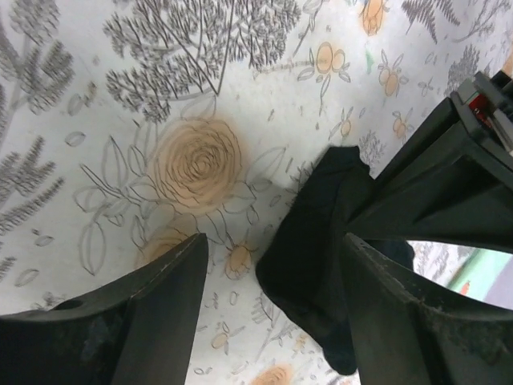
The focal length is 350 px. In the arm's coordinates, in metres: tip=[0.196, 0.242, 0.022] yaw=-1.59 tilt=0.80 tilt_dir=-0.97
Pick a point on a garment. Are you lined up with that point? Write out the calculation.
Garment: at (296, 269)
Where the gripper would land if it went straight down: (243, 220)
Gap right in the picture ≈ 0.007 m
Gap up in the picture ≈ -0.015 m
Picture right, in the arm's axes = (cos(yaw), sin(yaw)) = (cos(-1.59), sin(-1.59)) = (-0.019, -1.000)
Picture up, in the arm's axes = (-sin(yaw), cos(yaw)) = (1.000, -0.019)
Move = gap right × picture right + gap up × picture up = 0.007 × (-0.019, -1.000) + (-0.015) × (1.000, -0.019) = (-0.015, -0.007) m
Goal = tip + move = (0.196, 0.242) + (-0.015, -0.007) = (0.181, 0.235) m
Distance to move = √((-0.015)² + (-0.007)²) = 0.017 m
Lined up (within 0.02 m)? 0.017 < 0.02, so yes
